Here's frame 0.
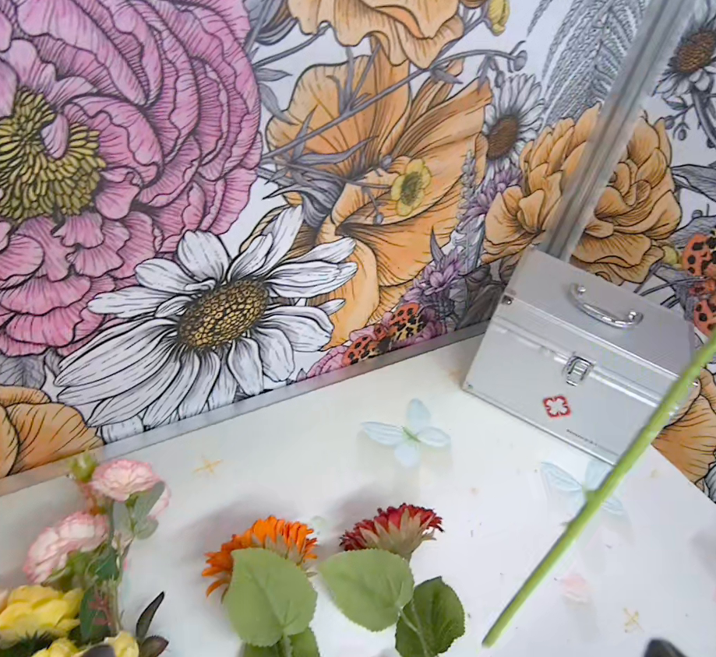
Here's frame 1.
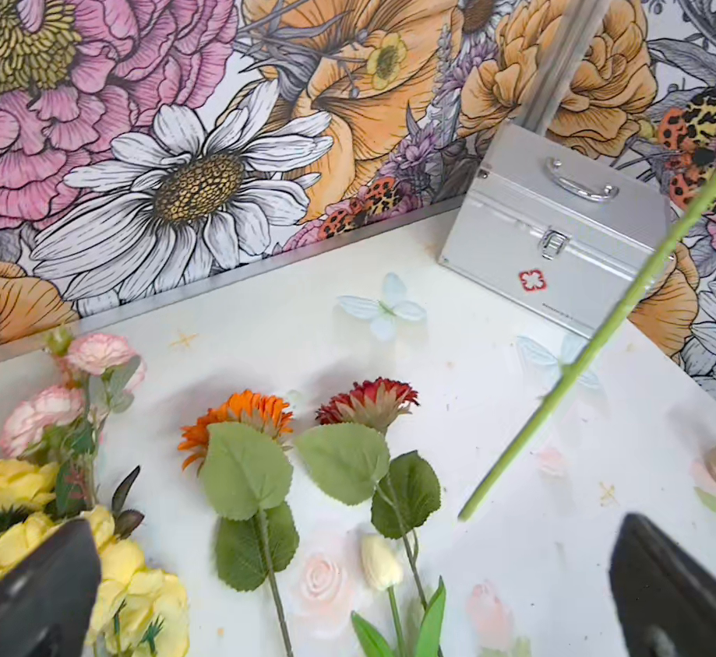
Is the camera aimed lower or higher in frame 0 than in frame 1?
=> higher
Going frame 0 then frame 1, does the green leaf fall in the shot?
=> no
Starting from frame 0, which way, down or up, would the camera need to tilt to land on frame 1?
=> down
